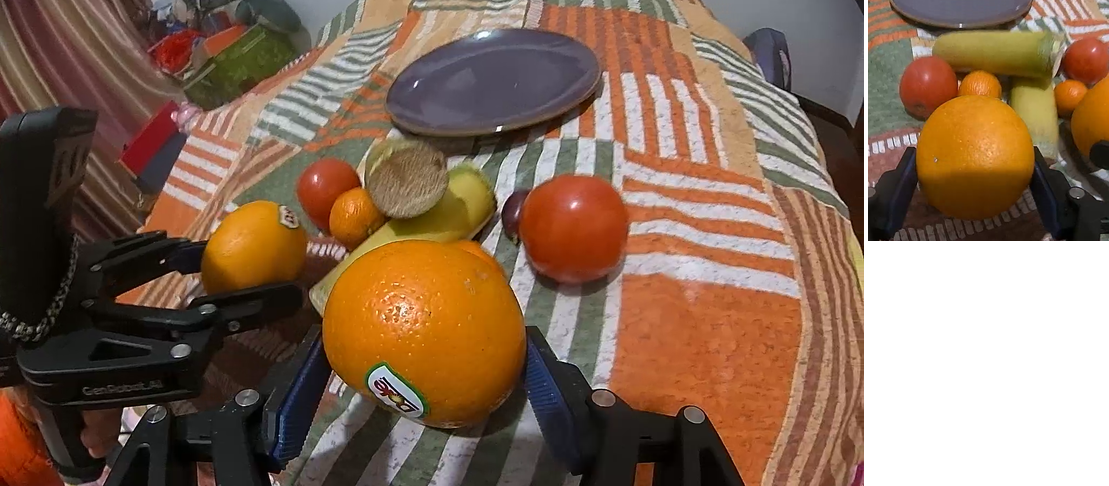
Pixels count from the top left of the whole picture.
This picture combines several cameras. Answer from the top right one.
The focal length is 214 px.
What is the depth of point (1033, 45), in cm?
13.7
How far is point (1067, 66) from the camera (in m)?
0.192
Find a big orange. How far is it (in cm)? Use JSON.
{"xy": [975, 156], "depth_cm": 8.5}
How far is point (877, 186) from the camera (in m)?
0.078
